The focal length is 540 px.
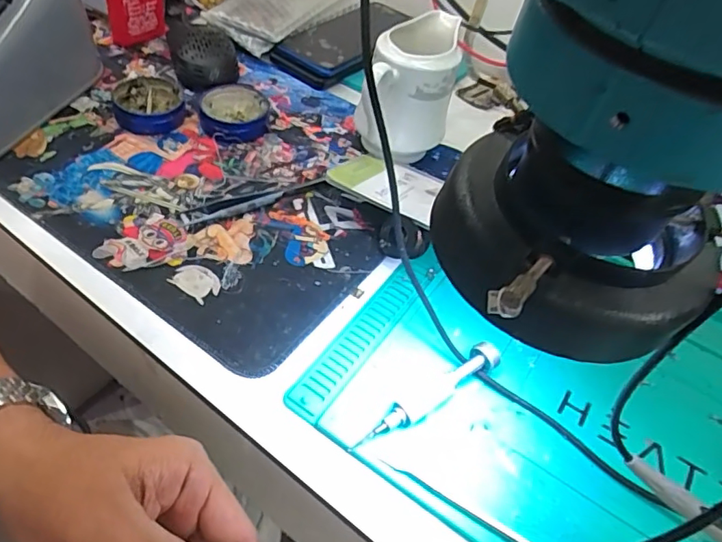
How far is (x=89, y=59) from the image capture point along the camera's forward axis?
0.496 meters

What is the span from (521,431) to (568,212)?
0.197 m

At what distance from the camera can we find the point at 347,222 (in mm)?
423

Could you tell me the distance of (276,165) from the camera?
0.453 meters

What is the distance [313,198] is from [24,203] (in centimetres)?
22.0

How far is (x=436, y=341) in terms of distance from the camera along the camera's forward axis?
1.187 feet

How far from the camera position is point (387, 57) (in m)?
0.424

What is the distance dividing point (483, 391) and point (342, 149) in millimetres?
248

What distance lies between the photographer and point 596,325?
18.3 cm

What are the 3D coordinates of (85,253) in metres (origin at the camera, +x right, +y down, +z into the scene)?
(-0.193, -0.012, 0.353)

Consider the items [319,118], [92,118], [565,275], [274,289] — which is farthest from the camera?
[319,118]

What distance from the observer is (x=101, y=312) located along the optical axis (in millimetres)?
330

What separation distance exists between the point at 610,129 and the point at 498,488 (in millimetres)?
224

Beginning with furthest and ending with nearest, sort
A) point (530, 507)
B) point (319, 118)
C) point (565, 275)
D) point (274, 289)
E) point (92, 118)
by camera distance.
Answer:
point (319, 118) > point (92, 118) > point (274, 289) > point (530, 507) > point (565, 275)

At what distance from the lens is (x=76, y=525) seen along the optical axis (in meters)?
0.193

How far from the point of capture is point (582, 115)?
0.465 ft

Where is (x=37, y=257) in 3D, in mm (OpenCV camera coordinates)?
(-227, -10, 350)

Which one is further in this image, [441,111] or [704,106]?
[441,111]

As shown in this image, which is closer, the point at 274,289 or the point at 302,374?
the point at 302,374

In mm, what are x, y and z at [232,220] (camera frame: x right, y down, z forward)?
(-99, -38, 397)

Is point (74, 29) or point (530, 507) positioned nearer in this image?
point (530, 507)

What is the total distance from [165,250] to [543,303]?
0.892 feet

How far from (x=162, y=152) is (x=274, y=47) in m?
0.188
